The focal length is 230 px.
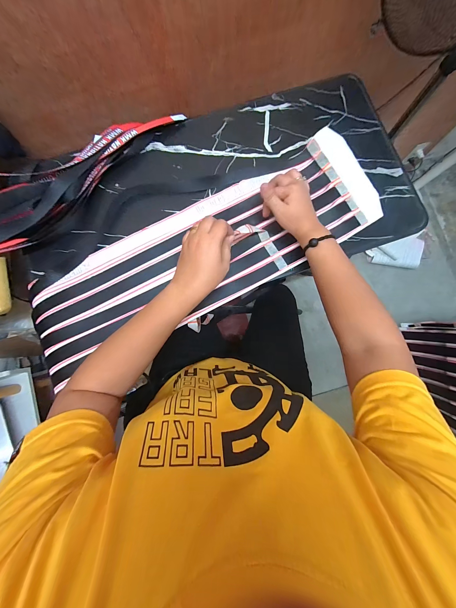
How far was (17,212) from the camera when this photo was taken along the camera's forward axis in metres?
0.431

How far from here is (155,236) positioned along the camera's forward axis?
1.513ft

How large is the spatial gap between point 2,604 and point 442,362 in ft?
2.689

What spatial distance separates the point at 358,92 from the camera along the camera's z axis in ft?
1.704

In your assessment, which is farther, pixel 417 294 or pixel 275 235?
pixel 417 294

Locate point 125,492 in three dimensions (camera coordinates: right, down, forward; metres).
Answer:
(-0.082, 0.151, 0.187)

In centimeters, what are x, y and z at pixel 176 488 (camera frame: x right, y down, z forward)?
(-4.4, 15.8, 19.9)

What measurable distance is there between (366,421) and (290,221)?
309 millimetres

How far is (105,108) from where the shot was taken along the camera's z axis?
0.547 meters

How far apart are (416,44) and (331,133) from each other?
297 millimetres

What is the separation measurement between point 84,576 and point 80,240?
1.576ft

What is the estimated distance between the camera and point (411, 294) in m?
1.178

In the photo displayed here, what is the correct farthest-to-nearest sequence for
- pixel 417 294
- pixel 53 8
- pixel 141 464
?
1. pixel 417 294
2. pixel 53 8
3. pixel 141 464

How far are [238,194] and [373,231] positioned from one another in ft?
0.929

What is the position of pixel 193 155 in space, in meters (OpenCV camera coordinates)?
(-0.075, -0.317, 0.495)

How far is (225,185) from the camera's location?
49.0 centimetres

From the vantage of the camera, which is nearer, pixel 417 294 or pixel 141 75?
pixel 141 75

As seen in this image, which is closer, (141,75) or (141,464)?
(141,464)

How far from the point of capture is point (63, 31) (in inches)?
16.22

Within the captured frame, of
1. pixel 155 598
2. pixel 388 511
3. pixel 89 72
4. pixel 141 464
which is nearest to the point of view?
pixel 155 598

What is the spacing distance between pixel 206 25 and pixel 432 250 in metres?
1.328

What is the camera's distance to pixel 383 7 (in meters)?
0.482

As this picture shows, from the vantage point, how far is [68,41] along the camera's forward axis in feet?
1.392
